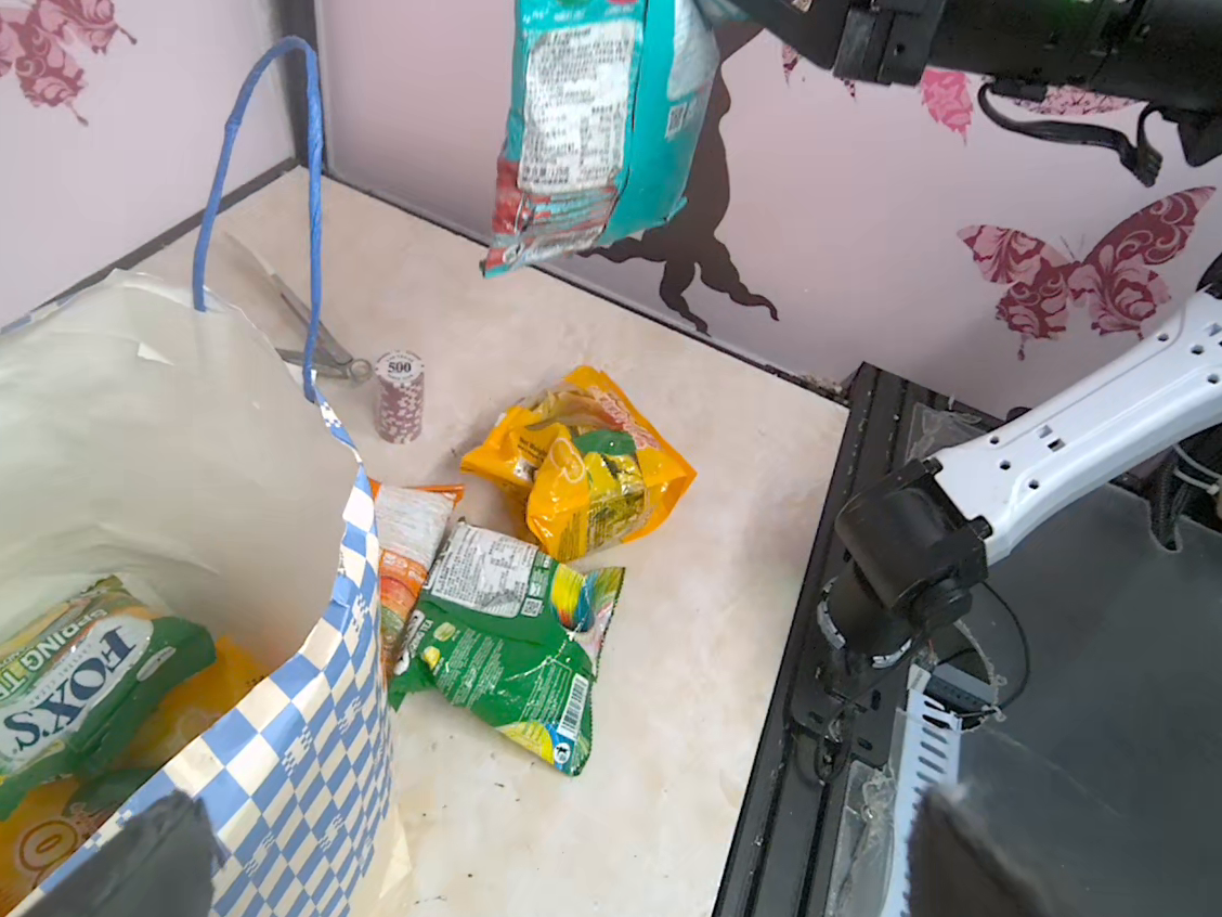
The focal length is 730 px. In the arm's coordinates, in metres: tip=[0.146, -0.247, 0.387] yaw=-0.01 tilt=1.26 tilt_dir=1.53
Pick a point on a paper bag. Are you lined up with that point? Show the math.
Paper bag: at (276, 793)
Going straight down, the gripper lands: below the picture
Offset right in the picture ~ -0.070 m
Offset up in the picture ~ 0.053 m
Picture right, in the arm's axes = (cos(yaw), sin(yaw)) = (cos(-0.01), sin(-0.01)) = (1.000, -0.010)
Picture up, in the arm's axes = (-sin(yaw), cos(yaw)) = (0.010, 1.000)
Move = offset right * picture right + offset up * picture up = -0.070 * (1.000, -0.010) + 0.053 * (0.010, 1.000) = (-0.069, 0.054) m
New position = tip + move = (0.146, -0.247) + (-0.069, 0.054) = (0.077, -0.193) m
Length of the move = sqrt((-0.069)**2 + 0.054**2) = 0.088 m
Lined up (within 0.02 m)? 0.088 >= 0.02, so no
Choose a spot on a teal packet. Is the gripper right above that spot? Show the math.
Teal packet: at (579, 87)
Going straight down, the gripper lands: below the picture
Offset right in the picture ~ 0.013 m
Offset up in the picture ~ 0.268 m
Picture right, in the arm's axes = (cos(yaw), sin(yaw)) = (cos(-0.01), sin(-0.01)) = (1.000, -0.010)
Picture up, in the arm's axes = (-sin(yaw), cos(yaw)) = (0.010, 1.000)
Move = offset right * picture right + offset up * picture up = 0.013 * (1.000, -0.010) + 0.268 * (0.010, 1.000) = (0.016, 0.268) m
New position = tip + move = (0.146, -0.247) + (0.016, 0.268) = (0.162, 0.021) m
Length of the move = sqrt(0.016**2 + 0.268**2) = 0.268 m
Lined up (within 0.02 m)? 0.268 >= 0.02, so no
